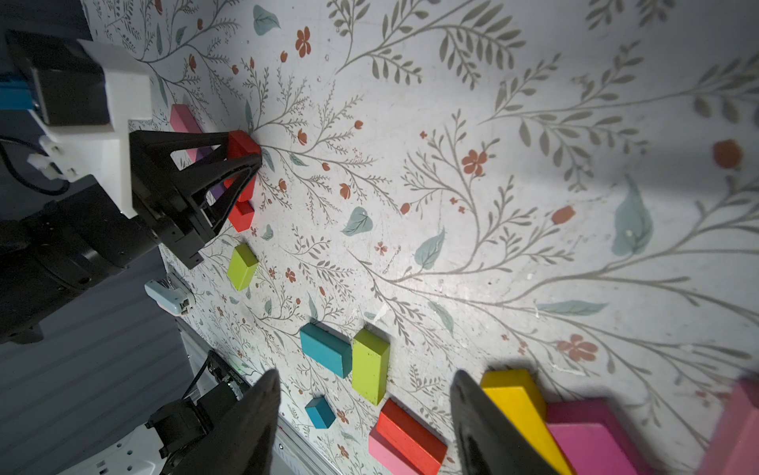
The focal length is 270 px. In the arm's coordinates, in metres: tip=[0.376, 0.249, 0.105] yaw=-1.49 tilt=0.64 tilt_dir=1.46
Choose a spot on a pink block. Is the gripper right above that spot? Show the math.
Pink block: at (597, 446)
Going straight down, the gripper lands at: (460, 273)
Error right in the picture ≈ 0.081 m
Error up in the picture ≈ -0.061 m
Picture right, in the arm's axes = (cos(yaw), sin(yaw)) = (cos(-1.49), sin(-1.49)) = (0.081, -0.997)
Picture up, in the arm's axes = (-sin(yaw), cos(yaw)) = (0.997, 0.081)
Move = error right × picture right + error up × picture up = 0.081 × (0.081, -0.997) + (-0.061) × (0.997, 0.081) = (-0.054, -0.086) m
New position = tip + move = (0.376, 0.249) + (-0.054, -0.086) = (0.322, 0.163) m
Length of the move = √((-0.054)² + (-0.086)²) = 0.102 m
Lined up (within 0.02 m)? 0.102 ≥ 0.02, so no
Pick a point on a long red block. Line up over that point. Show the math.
Long red block: at (399, 428)
Going straight down, the gripper lands at: (460, 273)
Error right in the picture ≈ -0.033 m
Error up in the picture ≈ -0.149 m
Picture right, in the arm's axes = (cos(yaw), sin(yaw)) = (cos(-1.49), sin(-1.49)) = (0.081, -0.997)
Picture up, in the arm's axes = (-sin(yaw), cos(yaw)) = (0.997, 0.081)
Move = error right × picture right + error up × picture up = -0.033 × (0.081, -0.997) + (-0.149) × (0.997, 0.081) = (-0.151, 0.021) m
New position = tip + move = (0.376, 0.249) + (-0.151, 0.021) = (0.225, 0.270) m
Length of the move = √((-0.151)² + 0.021²) = 0.152 m
Lined up before the move (within 0.02 m)? 0.152 ≥ 0.02, so no
